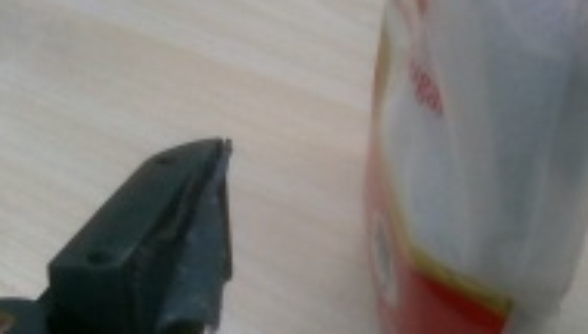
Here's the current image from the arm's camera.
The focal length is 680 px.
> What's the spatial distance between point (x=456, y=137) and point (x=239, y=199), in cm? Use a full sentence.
The vector from point (x=456, y=137) to point (x=239, y=199) has a length of 13.2 centimetres.
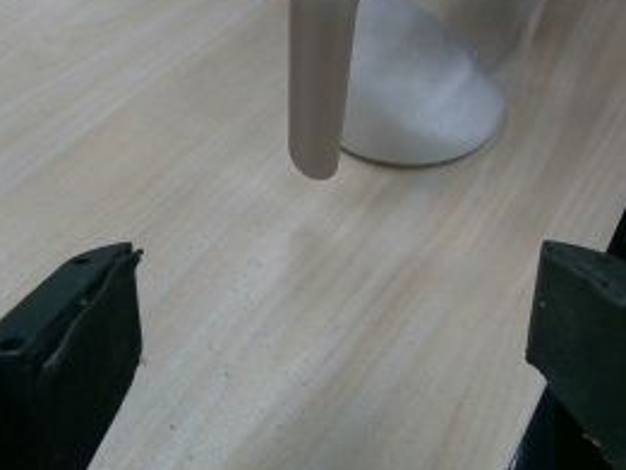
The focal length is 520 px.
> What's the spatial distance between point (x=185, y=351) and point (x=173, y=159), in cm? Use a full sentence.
The vector from point (x=185, y=351) to point (x=173, y=159) has a length of 8.1 centimetres.
